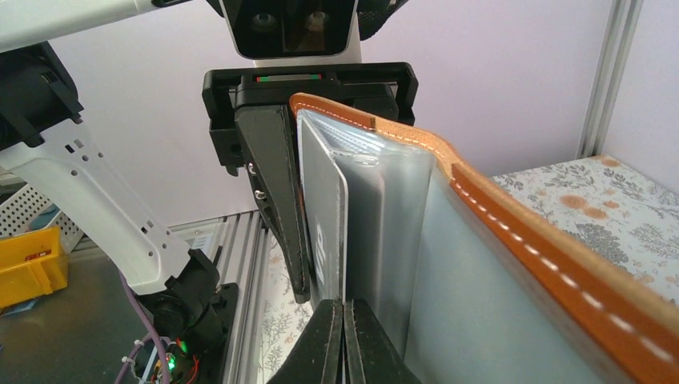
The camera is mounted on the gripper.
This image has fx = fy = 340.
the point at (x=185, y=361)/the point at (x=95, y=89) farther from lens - The point at (x=95, y=89).
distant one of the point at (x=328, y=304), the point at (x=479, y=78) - The point at (x=479, y=78).
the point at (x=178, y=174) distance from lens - 68.8 centimeters.
